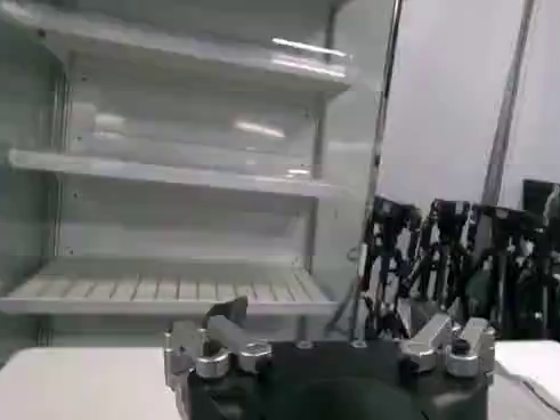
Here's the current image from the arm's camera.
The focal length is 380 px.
farther one between the spot at (176, 191) and the spot at (32, 393) ... The spot at (176, 191)
distance camera to the spot at (204, 274) ... 1.31 m
closer one (the spot at (429, 73), the spot at (140, 243)) ... The spot at (140, 243)
the spot at (337, 51) depth ... 1.35 m
